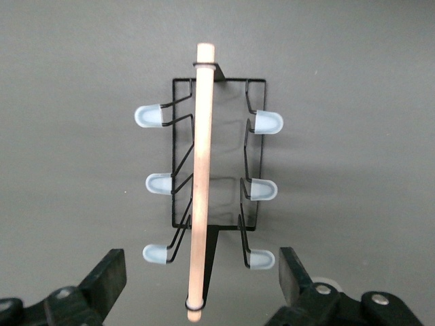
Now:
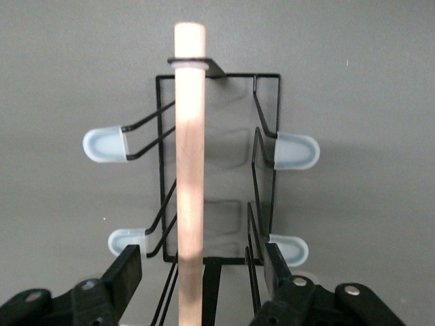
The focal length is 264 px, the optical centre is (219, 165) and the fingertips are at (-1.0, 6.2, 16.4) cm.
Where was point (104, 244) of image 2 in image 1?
[124, 213]
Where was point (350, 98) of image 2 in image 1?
[318, 99]
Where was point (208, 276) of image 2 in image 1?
[208, 240]
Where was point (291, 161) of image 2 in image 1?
[265, 129]
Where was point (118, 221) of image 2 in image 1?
[136, 194]
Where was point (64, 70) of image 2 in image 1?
[102, 73]
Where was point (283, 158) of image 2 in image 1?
[260, 128]
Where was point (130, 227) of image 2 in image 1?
[145, 199]
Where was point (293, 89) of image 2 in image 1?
[275, 91]
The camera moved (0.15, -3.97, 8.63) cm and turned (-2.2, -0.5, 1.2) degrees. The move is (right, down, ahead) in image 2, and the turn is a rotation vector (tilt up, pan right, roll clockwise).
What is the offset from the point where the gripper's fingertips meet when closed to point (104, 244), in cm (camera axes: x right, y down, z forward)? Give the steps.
Same point in image 1: (124, 213)
Lens distortion: small
Without the rotation = (124, 213) rotated by (2.2, 0.5, -1.2) degrees = (128, 204)
Parallax in y = 204 - 244 = -40 px
Pixels from centre = 204 - 165 = 39 px
Depth = (focal length * move down - pixels from centre * move ahead) / parallax = (264 * (-3.97) - 39 * 8.63) / (-40) = (-1048.08 - 336.57) / (-40) = -1384.65 / (-40) = 34.6 cm
Right of the camera = (x - centre x) * depth / focal length = (104 - 219) * 34.6 / 264 = -15.1 cm
Down from the camera = (y - centre y) * depth / focal length = (244 - 165) * 34.6 / 264 = 10.4 cm
From the fingertips = (right, down, depth) - fingertips = (-15.1, 10.4, 34.6) - (-1.0, 6.2, 16.4) = (-14.1, 4.2, 18.2) cm
Between the fingers? no
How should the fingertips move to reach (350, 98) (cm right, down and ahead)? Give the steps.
Same point in image 1: (318, 99)
Lens distortion: small
Without the rotation = (318, 99) rotated by (2.2, 0.5, -1.2) degrees = (320, 86)
Parallax in x = 320 - 350 = -30 px
Pixels from centre = 320 - 219 = 101 px
Depth = (focal length * move right - pixels from centre * move ahead) / parallax = (264 * 0.15 - 101 * 8.63) / (-30) = (39.6 - 871.63) / (-30) = -832.03 / (-30) = 27.7 cm
Right of the camera ~ 13.8 cm
Down from the camera ~ -7.2 cm
From the fingertips = (right, down, depth) - fingertips = (13.8, -7.2, 27.7) - (-1.0, 6.2, 16.4) = (14.8, -13.4, 11.3) cm
Between the fingers? no
